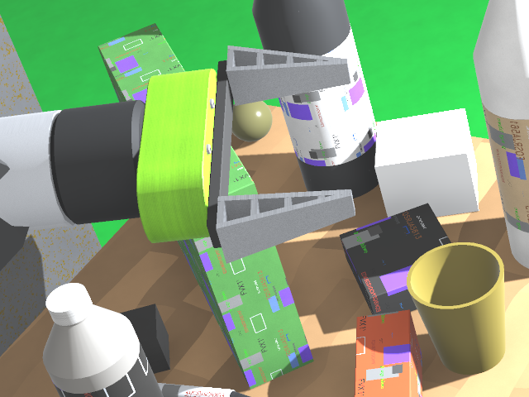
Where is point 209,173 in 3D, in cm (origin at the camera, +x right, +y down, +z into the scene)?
(-2.7, -1.2, 66.8)

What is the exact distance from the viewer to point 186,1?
10.001 feet

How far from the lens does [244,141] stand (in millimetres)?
1315

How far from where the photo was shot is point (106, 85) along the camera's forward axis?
2.846m

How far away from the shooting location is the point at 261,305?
100.6 cm

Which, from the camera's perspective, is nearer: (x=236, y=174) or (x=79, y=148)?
(x=79, y=148)

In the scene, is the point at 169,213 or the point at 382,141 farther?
the point at 382,141

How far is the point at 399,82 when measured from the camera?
2569 millimetres

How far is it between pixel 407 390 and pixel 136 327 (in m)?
0.251

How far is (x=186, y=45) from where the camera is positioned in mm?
2890

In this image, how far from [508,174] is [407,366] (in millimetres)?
172

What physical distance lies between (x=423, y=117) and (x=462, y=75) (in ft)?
4.602

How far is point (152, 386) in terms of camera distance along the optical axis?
0.992 meters

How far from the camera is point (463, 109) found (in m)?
1.152

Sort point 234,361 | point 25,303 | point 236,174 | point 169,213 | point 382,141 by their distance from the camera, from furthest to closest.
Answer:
1. point 25,303
2. point 382,141
3. point 234,361
4. point 236,174
5. point 169,213

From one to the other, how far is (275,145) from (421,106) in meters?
1.230

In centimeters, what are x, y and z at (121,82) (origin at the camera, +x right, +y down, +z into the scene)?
(-11.6, -9.5, 110.2)
